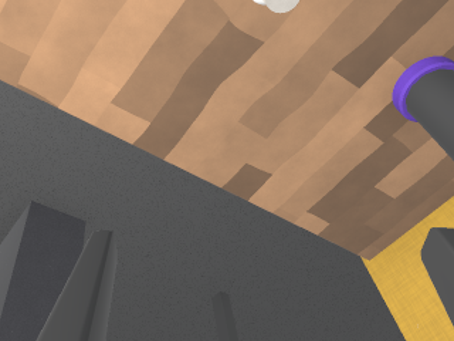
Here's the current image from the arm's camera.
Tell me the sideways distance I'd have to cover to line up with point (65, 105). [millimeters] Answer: left by 171 millimetres
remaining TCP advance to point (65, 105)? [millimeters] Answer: 369 millimetres
